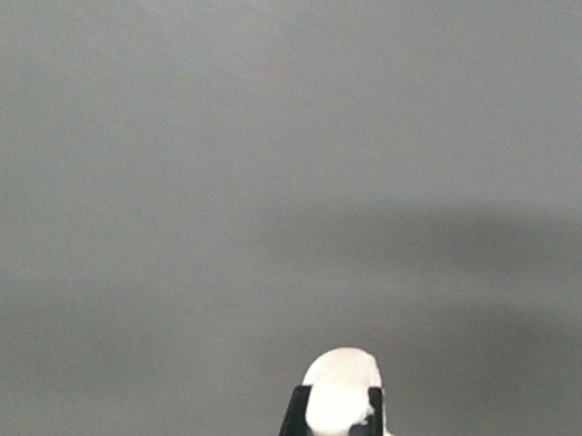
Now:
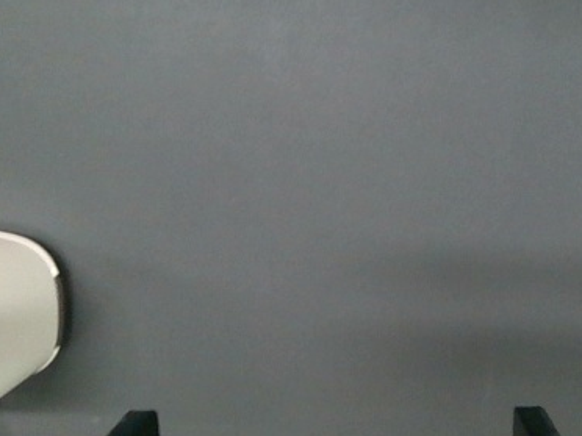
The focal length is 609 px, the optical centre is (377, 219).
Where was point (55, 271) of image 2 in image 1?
out of view
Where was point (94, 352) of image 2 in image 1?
out of view
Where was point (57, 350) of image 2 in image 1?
out of view
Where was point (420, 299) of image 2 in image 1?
[120, 401]
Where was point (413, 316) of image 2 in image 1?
[111, 428]
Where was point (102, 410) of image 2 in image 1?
out of view
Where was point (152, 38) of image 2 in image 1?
out of view
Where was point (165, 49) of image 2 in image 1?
out of view
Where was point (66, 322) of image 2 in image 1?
out of view
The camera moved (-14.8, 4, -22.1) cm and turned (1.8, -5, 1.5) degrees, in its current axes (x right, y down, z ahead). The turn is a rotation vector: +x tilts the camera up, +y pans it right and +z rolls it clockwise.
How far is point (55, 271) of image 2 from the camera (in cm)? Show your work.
Same point in image 1: out of view, so can't triangulate
Depth ≈ 54.7 cm
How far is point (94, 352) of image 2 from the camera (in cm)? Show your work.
Same point in image 1: out of view, so can't triangulate
Depth ≈ 57.6 cm
